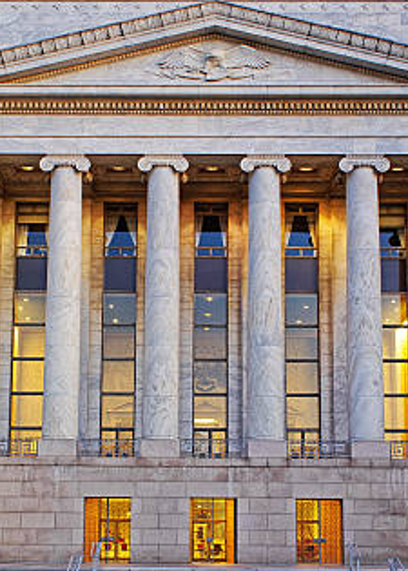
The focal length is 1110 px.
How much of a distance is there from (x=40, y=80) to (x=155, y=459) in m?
14.8

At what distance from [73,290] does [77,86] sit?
772cm

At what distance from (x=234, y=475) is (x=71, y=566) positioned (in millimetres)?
8809

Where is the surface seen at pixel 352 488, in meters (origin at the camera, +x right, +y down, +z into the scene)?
(5.27, 7.20, 39.47)

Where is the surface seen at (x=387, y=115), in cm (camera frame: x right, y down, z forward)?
(693, -646, 4210)

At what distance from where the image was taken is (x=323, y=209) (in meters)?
45.5

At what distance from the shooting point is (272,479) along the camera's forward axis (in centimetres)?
3942

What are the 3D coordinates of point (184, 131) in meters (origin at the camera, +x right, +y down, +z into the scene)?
(-0.76, -5.86, 42.02)

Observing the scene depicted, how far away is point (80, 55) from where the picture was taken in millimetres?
41231

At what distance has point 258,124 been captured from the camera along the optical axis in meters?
42.1

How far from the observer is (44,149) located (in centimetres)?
4172

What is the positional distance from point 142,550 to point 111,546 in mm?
1549

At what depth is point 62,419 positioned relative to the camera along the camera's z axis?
39.6 metres

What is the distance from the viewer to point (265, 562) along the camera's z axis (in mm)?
38992

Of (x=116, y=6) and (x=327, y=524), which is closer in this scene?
(x=327, y=524)

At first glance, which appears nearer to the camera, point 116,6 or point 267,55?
point 267,55

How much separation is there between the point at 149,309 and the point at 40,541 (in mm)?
9120

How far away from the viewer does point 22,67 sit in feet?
135

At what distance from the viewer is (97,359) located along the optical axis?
4436 centimetres

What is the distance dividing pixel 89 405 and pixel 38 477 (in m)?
5.47
